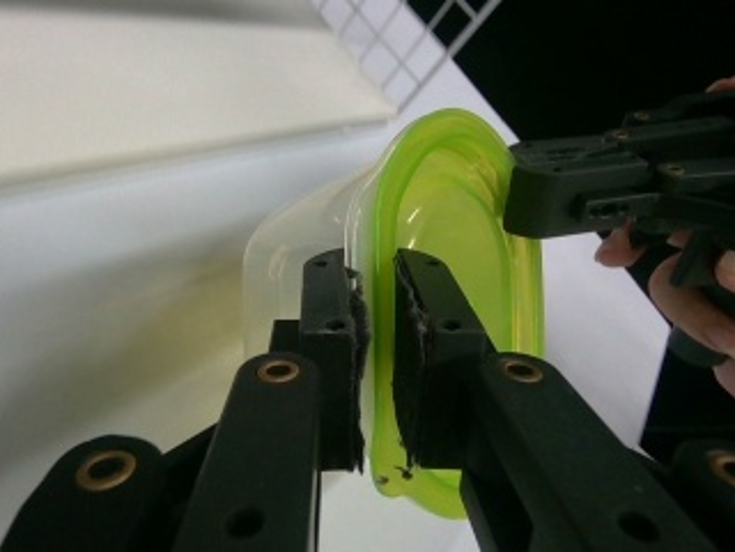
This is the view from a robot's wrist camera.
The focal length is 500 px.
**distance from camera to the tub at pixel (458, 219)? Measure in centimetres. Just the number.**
17.0

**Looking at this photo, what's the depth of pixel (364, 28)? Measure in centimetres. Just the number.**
41.1

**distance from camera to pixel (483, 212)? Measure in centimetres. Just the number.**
17.4

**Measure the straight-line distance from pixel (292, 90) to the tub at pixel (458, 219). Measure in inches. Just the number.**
6.3

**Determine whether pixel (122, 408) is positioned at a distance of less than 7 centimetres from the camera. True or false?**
False

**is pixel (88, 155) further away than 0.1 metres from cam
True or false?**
True

